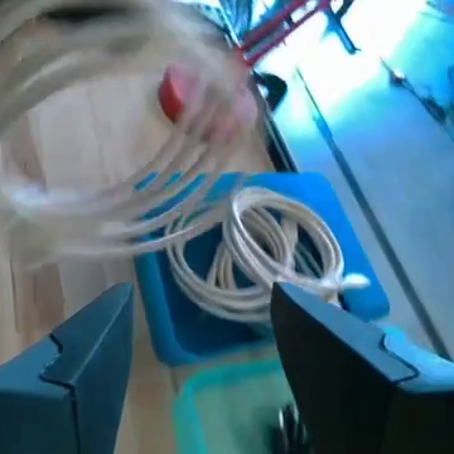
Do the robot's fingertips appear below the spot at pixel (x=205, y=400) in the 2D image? no
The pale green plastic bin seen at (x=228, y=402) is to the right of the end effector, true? yes
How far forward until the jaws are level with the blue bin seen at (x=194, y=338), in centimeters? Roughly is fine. approx. 24 centimeters
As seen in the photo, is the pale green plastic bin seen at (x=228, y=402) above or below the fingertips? below
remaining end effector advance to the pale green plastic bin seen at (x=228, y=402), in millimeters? approx. 211 millimeters
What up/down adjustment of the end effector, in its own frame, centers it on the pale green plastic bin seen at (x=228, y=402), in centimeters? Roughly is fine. down 24 centimeters
